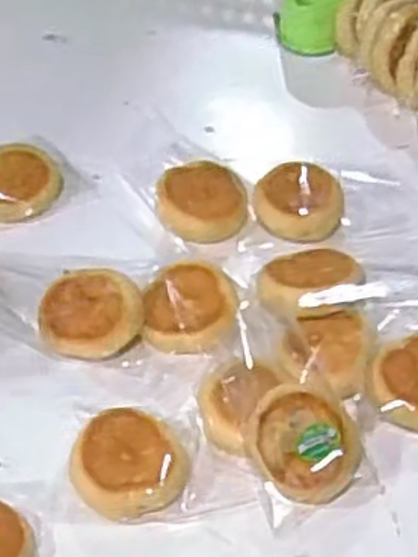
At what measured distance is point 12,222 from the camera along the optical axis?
0.924 m

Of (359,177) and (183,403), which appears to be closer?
(183,403)

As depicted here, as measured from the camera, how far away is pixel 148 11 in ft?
3.939

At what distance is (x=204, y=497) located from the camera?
28.29 inches

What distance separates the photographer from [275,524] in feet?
2.232

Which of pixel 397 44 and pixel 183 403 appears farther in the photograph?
pixel 397 44

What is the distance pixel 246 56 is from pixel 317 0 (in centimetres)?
11.0

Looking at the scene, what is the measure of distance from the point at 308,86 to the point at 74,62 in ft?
0.983

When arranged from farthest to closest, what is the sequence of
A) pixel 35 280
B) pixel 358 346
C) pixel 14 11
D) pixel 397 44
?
pixel 14 11 > pixel 397 44 > pixel 35 280 > pixel 358 346

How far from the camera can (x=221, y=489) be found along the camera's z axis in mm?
720

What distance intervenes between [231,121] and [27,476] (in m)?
0.503

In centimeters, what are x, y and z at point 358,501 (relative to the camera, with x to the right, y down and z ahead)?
(12.8, 19.1, 71.0)

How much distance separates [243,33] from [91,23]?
7.91 inches

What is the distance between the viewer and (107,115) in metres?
1.068

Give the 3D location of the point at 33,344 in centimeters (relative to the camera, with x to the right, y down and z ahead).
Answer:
(-16.9, 6.5, 83.0)

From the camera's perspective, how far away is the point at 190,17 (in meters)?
1.185

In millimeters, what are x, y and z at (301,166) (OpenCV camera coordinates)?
(97, -114, 925)

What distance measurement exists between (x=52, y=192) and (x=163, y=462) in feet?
1.225

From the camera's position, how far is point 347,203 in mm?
933

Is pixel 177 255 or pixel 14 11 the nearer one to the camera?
pixel 177 255

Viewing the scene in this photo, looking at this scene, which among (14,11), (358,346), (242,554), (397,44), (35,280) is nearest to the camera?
(242,554)

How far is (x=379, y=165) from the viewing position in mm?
960

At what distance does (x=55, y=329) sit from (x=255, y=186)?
272 mm
